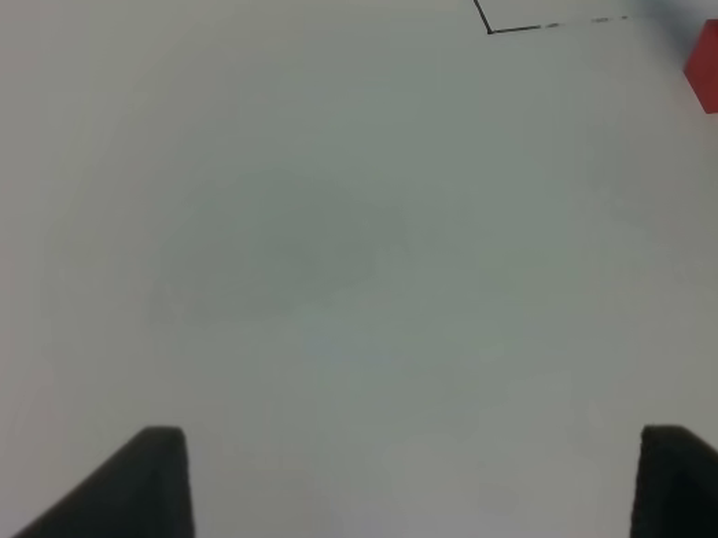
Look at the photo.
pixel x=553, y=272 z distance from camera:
41.7 centimetres
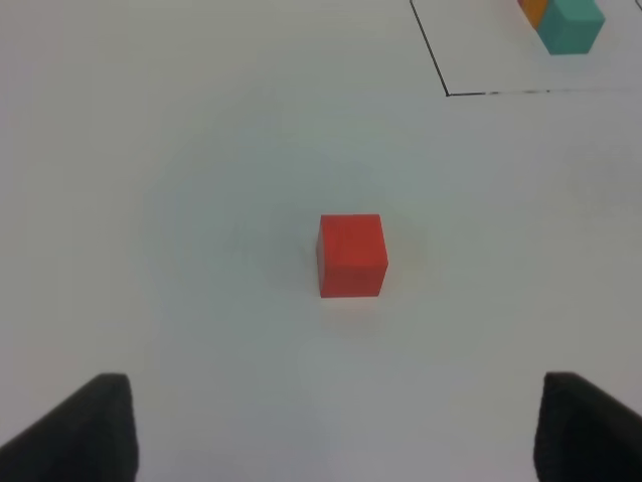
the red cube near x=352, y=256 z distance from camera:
37.2 centimetres
